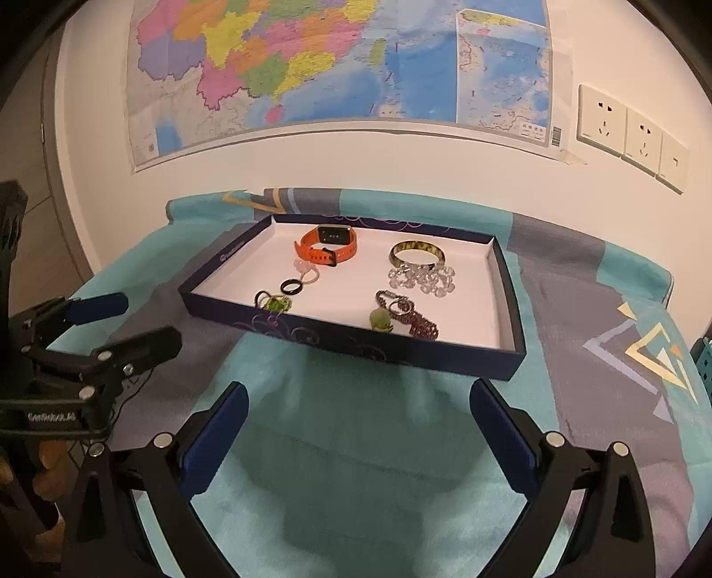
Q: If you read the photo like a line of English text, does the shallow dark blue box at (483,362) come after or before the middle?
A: After.
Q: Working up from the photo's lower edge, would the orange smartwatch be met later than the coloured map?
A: No.
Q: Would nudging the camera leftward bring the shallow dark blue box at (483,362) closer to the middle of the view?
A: No.
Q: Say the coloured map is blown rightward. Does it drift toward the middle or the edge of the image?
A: The middle.
